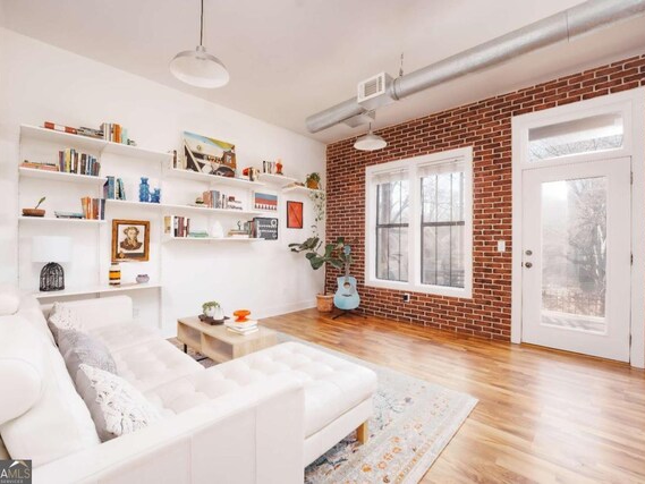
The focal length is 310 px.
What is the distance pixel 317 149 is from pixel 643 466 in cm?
514

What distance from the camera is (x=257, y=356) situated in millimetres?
2015

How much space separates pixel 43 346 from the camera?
110cm

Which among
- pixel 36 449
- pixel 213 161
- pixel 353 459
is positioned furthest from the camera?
pixel 213 161

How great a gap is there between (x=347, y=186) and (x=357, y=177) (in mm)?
252

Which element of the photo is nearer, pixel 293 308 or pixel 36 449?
pixel 36 449

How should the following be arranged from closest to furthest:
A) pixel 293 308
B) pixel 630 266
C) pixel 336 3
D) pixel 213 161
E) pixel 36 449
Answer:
pixel 36 449
pixel 336 3
pixel 630 266
pixel 213 161
pixel 293 308

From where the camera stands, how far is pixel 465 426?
1966 mm

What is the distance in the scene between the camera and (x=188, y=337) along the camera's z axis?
2982 millimetres

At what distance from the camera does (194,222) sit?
395 cm

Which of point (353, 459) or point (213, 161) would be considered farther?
point (213, 161)

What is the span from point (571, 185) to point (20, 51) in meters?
5.51

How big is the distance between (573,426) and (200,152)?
4352mm

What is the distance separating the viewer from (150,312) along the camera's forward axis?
3.54 meters

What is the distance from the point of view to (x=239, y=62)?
10.3 ft

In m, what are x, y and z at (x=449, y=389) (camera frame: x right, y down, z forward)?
(1.00, 1.16, 2.44)

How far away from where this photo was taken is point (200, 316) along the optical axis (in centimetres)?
301

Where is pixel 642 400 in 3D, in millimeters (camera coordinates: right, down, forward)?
(2354, 1169, 2282)

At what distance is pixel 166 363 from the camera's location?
1.95 metres

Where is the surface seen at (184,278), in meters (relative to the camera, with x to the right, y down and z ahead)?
(-1.72, 0.45, 3.84)

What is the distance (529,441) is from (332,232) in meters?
4.12

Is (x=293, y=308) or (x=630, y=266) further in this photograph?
(x=293, y=308)

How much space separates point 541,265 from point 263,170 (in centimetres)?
370
